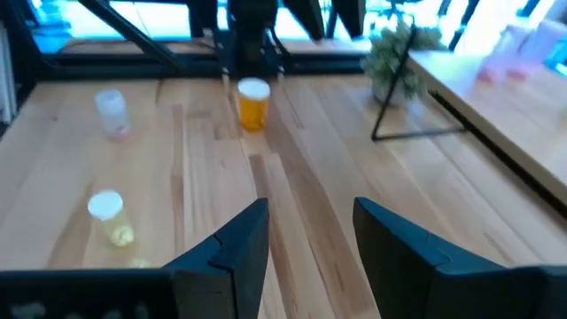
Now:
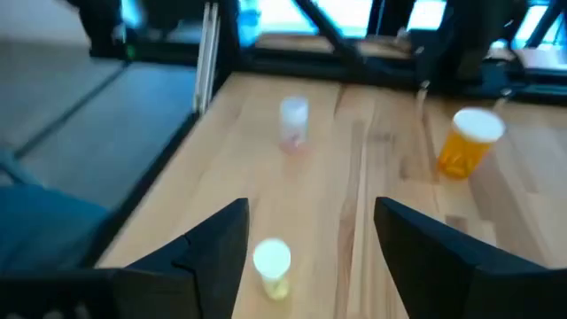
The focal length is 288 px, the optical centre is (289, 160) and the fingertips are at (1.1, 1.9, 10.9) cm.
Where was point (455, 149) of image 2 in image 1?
[250, 111]
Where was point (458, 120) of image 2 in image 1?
[242, 89]
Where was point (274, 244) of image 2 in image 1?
[108, 194]
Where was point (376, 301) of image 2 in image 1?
[206, 220]
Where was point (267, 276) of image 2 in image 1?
[103, 218]
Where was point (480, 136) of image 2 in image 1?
[258, 97]
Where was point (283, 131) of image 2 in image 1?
[105, 124]
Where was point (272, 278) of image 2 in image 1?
[107, 218]
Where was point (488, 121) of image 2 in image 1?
[261, 86]
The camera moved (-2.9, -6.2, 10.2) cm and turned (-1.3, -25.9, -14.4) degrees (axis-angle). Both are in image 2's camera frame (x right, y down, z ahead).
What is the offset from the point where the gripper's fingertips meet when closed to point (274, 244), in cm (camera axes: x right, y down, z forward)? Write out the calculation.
Same point in image 1: (108, 194)
Lens distortion: small
Without the rotation = (108, 194) rotated by (1.3, 25.9, 14.4) degrees = (255, 159)
Shift in y = 159 - 244 = -85 px
Pixels from centre = 159 - 160 = -1 px
Depth = (focal length * move down - pixels from centre * move ahead) / shift = (288 * (-6.2) - (-1) * 10.2) / (-85) = (-1785.6 - (-10.2)) / (-85) = -1775.4 / (-85) = 20.9 cm
Right of the camera = (x - centre x) * depth / focal length = (274 - 289) * 20.9 / 288 = -1.1 cm
Down from the camera = (y - centre y) * depth / focal length = (244 - 160) * 20.9 / 288 = 6.1 cm
From the fingertips = (right, down, depth) - fingertips = (-1.1, 6.1, 20.9) - (1.1, 1.9, 10.9) = (-2.2, 4.2, 10.0) cm
Would closing now pinch that exact spot? no
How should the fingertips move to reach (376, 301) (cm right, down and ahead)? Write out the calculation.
Same point in image 1: (206, 220)
Lens distortion: small
Without the rotation = (206, 220) rotated by (1.3, 25.9, 14.4) degrees = (327, 206)
Shift in y = 206 - 301 = -95 px
Pixels from centre = 206 - 160 = 46 px
Depth = (focal length * move down - pixels from centre * move ahead) / shift = (288 * (-6.2) - 46 * 10.2) / (-95) = (-1785.6 - 469.2) / (-95) = -2254.8 / (-95) = 23.7 cm
Right of the camera ≈ 7.3 cm
Down from the camera ≈ 11.8 cm
From the fingertips = (right, down, depth) - fingertips = (7.3, 11.8, 23.7) - (1.1, 1.9, 10.9) = (6.2, 9.9, 12.8) cm
Would closing now pinch that exact spot? no
